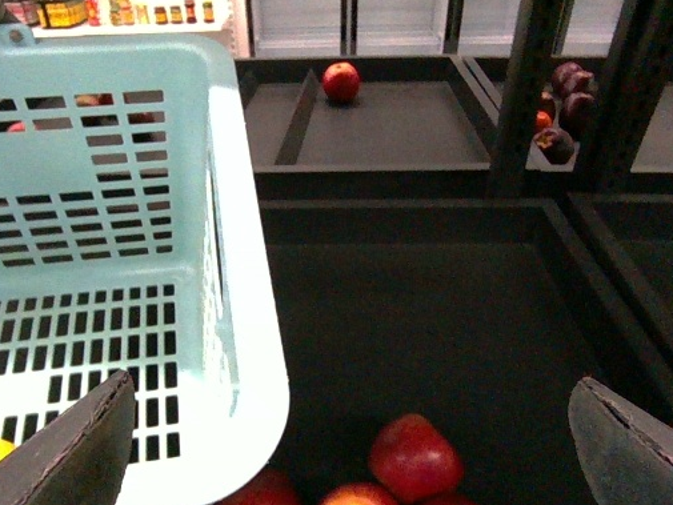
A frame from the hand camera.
- Can you estimate how far the apples located at (415, 456) is from the spot at pixel (80, 239)? Reply in plain English.
- 32.1 centimeters or so.
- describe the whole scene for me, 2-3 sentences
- A pale blue-green slotted plastic basket fills the left side, in front of rows of dark display bins that are mostly empty. A few red and orange round fruits sit at the bottom of the frame, with one more in a bin behind and a cluster of dark purplish produce at the upper right. Small jars or bottles line a shelf at the top left, and dark textured gripper fingers show at both lower corners.
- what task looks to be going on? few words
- picking fruit, likely moving it between basket and bin
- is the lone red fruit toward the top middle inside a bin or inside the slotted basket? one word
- bin
